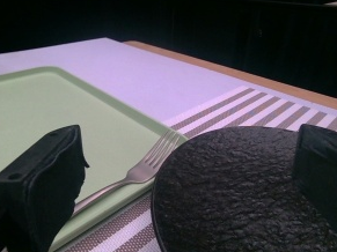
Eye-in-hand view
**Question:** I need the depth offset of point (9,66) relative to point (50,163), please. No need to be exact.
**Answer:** about 44 cm

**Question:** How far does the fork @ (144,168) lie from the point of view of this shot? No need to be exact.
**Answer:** about 24 cm

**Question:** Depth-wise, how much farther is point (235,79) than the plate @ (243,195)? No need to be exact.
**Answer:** about 26 cm

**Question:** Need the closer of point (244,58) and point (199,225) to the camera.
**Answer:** point (199,225)

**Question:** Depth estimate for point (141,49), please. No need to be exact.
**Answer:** about 63 cm

